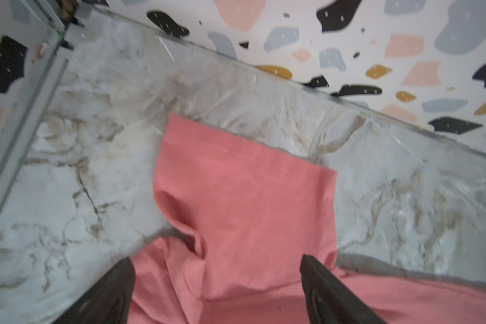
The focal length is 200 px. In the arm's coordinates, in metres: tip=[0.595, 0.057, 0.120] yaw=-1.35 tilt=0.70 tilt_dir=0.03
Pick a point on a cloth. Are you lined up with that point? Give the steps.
Cloth: at (247, 200)
Spot straight below the gripper: (199, 237)
Gap right in the image ≈ 0.051 m
Gap up in the image ≈ 0.032 m
Image right, in the arm's axes = (cos(yaw), sin(yaw)) = (cos(-1.35), sin(-1.35)) = (0.219, -0.976)
Image up, in the arm's axes = (-sin(yaw), cos(yaw)) = (0.976, 0.219)
Move = gap right × image right + gap up × image up = 0.051 × (0.219, -0.976) + 0.032 × (0.976, 0.219) = (0.042, -0.043) m
Target = tip + move = (0.595, 0.057) + (0.042, -0.043) = (0.637, 0.014) m
Length of the move = √(0.042² + (-0.043)²) = 0.060 m
Lined up (within 0.02 m)? 0.060 ≥ 0.02, so no
